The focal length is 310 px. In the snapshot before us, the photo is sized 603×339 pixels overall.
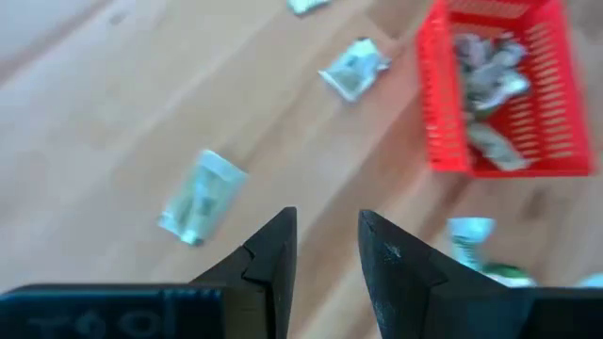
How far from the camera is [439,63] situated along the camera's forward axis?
0.24 m

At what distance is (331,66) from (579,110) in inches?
7.81

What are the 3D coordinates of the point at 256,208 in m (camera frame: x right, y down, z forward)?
(-0.035, 0.026, 0.225)

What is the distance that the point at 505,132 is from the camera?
0.28 meters

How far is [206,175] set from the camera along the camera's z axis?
0.22 meters

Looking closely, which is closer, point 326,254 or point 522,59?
point 326,254

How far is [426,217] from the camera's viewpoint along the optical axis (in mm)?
253

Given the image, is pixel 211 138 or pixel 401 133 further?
pixel 401 133

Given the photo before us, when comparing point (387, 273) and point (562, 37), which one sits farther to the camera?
point (562, 37)

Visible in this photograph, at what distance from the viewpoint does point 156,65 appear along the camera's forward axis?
0.23 metres

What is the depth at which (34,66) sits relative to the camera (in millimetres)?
208

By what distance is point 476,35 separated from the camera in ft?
0.89

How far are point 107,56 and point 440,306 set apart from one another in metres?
0.26

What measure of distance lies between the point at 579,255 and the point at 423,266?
1.044 feet

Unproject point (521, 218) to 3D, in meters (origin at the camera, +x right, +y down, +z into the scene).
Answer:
(0.197, 0.042, 0.273)

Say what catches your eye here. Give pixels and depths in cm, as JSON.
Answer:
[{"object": "loose packet", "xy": [201, 196], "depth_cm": 21.6}]

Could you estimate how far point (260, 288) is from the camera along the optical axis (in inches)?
2.50

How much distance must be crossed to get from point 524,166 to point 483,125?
46 mm
